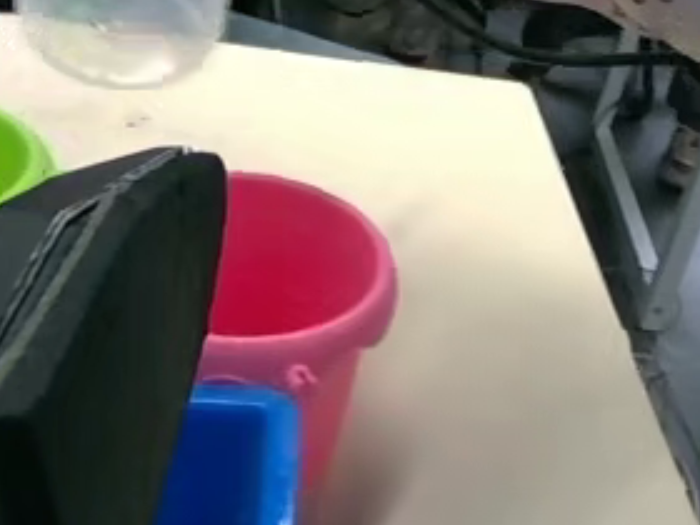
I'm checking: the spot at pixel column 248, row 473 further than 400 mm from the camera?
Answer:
no
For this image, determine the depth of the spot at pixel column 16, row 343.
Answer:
Estimated at 6.7 cm.
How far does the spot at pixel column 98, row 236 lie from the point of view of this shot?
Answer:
7.6 cm or so.
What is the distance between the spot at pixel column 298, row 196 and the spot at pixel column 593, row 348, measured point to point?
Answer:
roughly 17.1 cm
